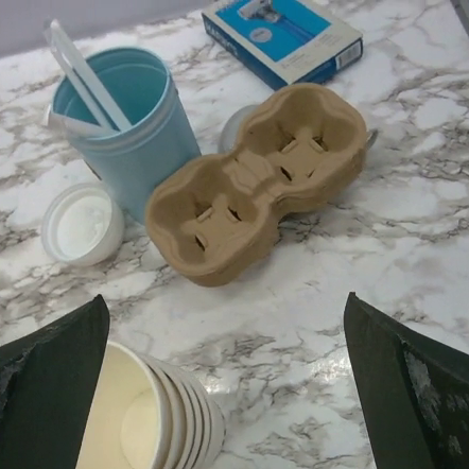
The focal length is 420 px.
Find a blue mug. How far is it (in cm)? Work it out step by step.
Location: (134, 159)
Opposite edges: (86, 163), (177, 91)
Span in the image = sqrt((177 - 86)^2 + (163 - 91)^2) = 116 px
Real span ≈ 10.4 cm
Distance = focal length * real span / span in the image = 420 * 10.4 / 116 = 37.7 cm
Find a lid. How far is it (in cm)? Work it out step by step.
Location: (82, 230)
Opposite edges: (47, 253), (114, 202)
Span in the image = sqrt((114 - 47)^2 + (253 - 202)^2) = 84 px
Real span ≈ 9.4 cm
Distance = focal length * real span / span in the image = 420 * 9.4 / 84 = 47.0 cm
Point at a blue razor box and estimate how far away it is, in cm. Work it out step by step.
Location: (289, 41)
Opposite edges: (222, 45), (362, 45)
Span in the image = 362 - 222 = 140 px
Real span ≈ 18.2 cm
Distance = focal length * real span / span in the image = 420 * 18.2 / 140 = 54.6 cm
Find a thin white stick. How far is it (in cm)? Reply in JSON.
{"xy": [65, 45], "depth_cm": 35.2}
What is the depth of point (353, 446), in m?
0.35
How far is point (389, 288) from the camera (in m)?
0.40
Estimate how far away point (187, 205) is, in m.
0.41
